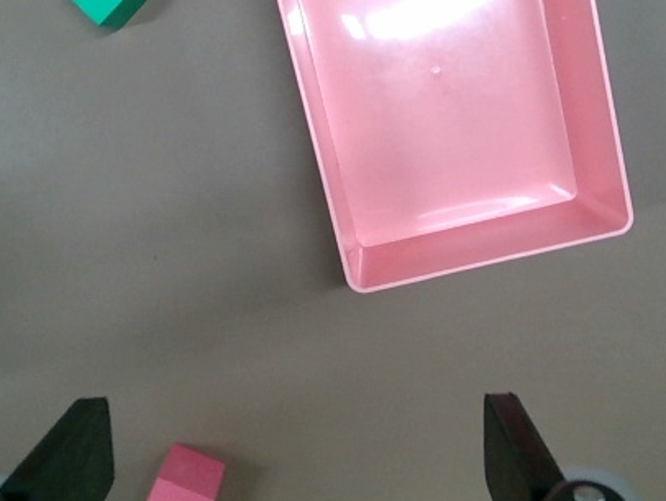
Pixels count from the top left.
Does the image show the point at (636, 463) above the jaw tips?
No.
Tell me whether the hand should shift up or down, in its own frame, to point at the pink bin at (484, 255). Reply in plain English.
In gripper coordinates, pointing straight at the pink bin at (484, 255) requires the gripper to move down.
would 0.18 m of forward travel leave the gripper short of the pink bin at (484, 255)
Yes
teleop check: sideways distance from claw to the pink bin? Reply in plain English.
The left/right displacement of the pink bin relative to the tool tip is 0.138 m to the right.
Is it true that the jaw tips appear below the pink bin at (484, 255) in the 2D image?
Yes.
